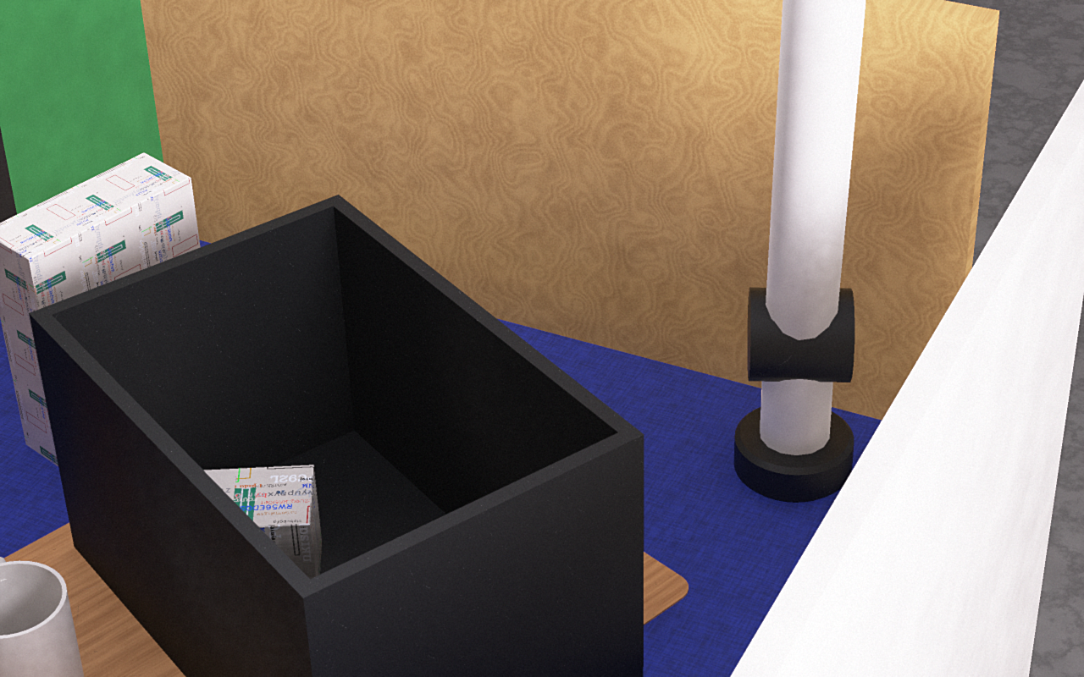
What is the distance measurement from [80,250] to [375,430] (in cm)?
27.4

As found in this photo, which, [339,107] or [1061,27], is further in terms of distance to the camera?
[1061,27]

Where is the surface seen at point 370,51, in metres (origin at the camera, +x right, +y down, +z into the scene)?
(-0.154, -0.258, 1.981)

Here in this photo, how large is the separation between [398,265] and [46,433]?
353mm

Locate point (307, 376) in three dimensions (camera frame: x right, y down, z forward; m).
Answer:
(-0.186, 0.030, 1.752)

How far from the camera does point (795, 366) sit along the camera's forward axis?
5.457 feet

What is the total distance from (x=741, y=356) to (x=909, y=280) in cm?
19.2

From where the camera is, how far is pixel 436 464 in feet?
5.585

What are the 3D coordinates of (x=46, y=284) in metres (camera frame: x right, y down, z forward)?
(-0.378, -0.041, 1.682)

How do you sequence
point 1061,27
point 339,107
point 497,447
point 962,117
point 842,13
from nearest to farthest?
1. point 842,13
2. point 497,447
3. point 962,117
4. point 339,107
5. point 1061,27

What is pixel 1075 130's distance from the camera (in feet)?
4.970

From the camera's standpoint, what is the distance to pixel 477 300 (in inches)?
82.17

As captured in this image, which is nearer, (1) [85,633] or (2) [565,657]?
(2) [565,657]

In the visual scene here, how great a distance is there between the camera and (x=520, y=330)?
1.930 m

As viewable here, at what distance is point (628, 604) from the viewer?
152.3cm

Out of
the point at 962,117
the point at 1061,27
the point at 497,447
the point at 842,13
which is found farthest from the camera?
the point at 1061,27

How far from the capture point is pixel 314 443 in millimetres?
1792

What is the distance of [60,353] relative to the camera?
5.084 ft

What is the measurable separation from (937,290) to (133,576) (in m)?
0.706

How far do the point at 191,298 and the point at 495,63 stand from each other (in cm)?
41.4

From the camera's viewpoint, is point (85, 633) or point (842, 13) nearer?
point (842, 13)

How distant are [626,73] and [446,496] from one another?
0.409 m

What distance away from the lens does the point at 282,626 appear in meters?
1.374
